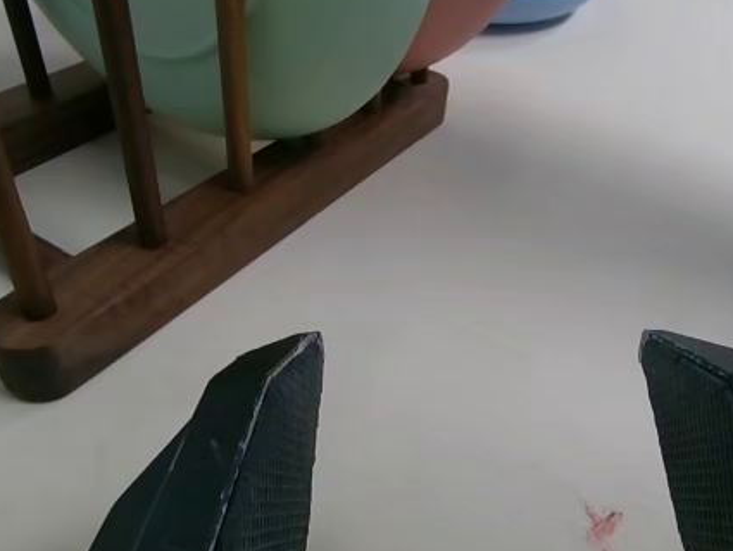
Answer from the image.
The z-distance from the camera to the point at (689, 489) is 8.6 centimeters.
The estimated depth of the point at (533, 180) from the camera is 28.1 centimeters.
Of the pair the point at (309, 501) and the point at (180, 19), the one farther out is the point at (180, 19).
Relative to the camera, the point at (323, 154) sits at a depth of 24.9 centimeters.
The z-distance from the camera to the point at (720, 213) is 27.2 centimeters.
Straight-line distance, the point at (309, 501) to the point at (720, 213): 24.3 centimeters.
Between the point at (657, 213) and the point at (533, 180), the distance is 5.2 centimeters.
